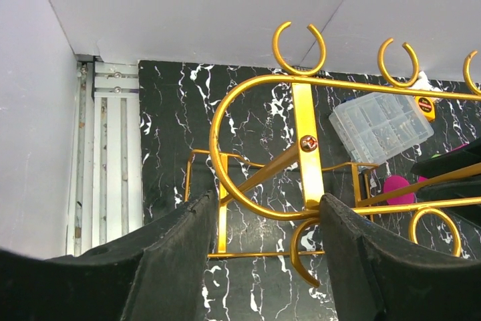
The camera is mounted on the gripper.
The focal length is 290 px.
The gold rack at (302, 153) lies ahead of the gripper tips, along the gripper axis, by 0.021 meters.
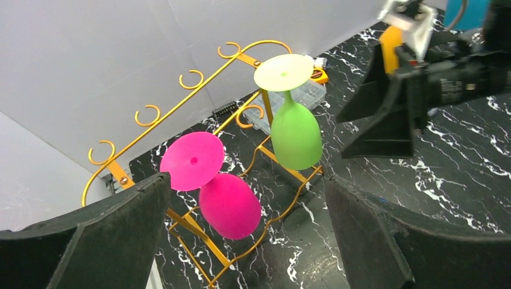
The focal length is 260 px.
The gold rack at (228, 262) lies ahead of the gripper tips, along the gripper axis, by 0.067 meters.
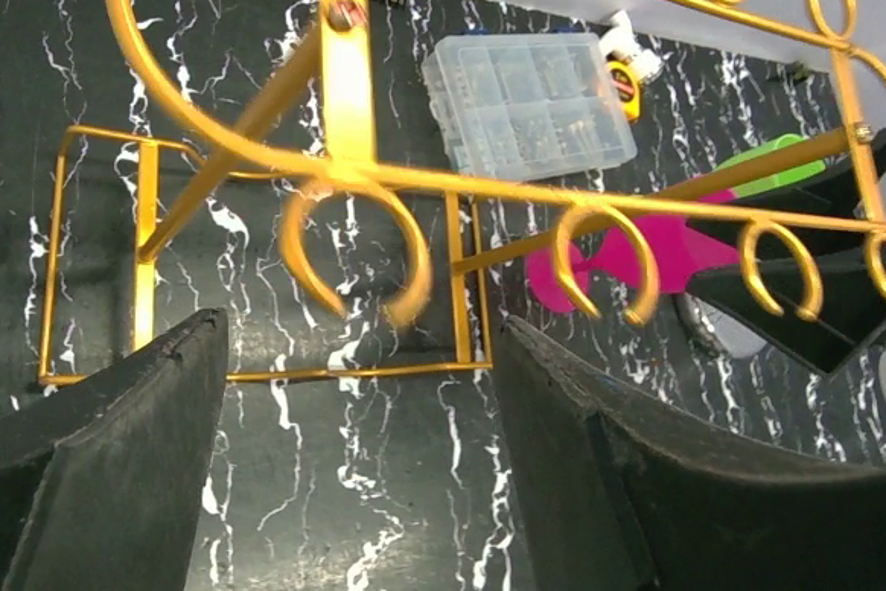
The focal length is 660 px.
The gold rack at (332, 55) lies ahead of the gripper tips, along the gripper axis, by 0.050 meters.
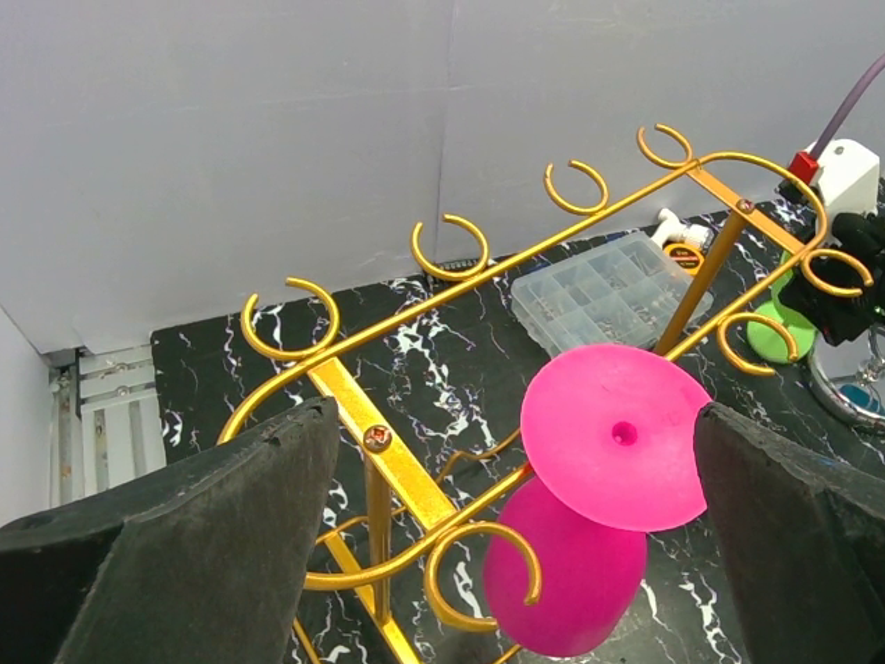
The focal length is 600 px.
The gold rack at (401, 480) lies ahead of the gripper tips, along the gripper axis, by 0.009 meters.
